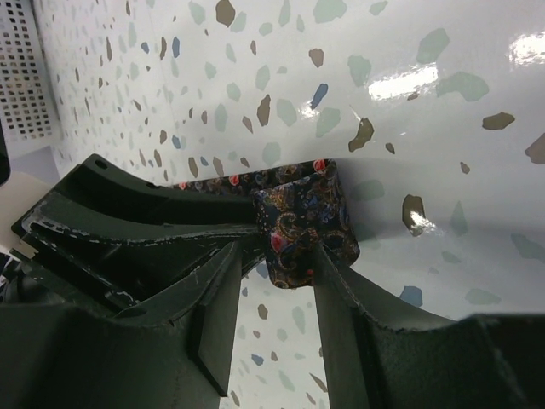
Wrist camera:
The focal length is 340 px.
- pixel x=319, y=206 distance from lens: 15cm
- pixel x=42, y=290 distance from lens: 18cm
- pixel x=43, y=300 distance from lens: 19cm
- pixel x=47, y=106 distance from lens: 58cm
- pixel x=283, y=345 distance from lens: 27cm
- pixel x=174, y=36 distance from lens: 27cm
